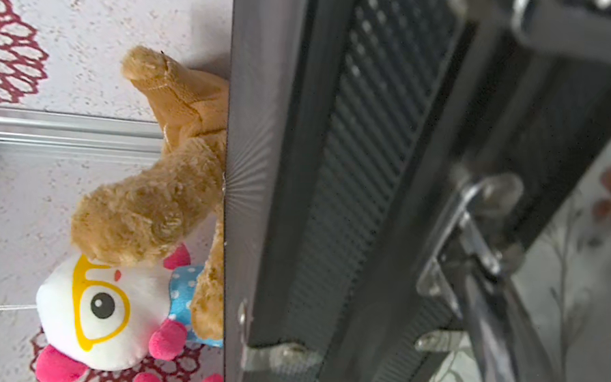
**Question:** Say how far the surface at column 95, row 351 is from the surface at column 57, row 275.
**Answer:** 0.079 meters

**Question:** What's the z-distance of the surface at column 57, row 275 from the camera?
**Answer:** 0.475 meters

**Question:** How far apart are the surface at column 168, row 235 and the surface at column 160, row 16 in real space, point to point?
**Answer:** 0.248 meters

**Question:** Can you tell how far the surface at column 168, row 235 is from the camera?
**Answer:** 0.357 meters

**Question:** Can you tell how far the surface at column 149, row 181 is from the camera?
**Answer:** 0.362 meters

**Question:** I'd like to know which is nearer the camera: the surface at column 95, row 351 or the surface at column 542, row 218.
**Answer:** the surface at column 542, row 218

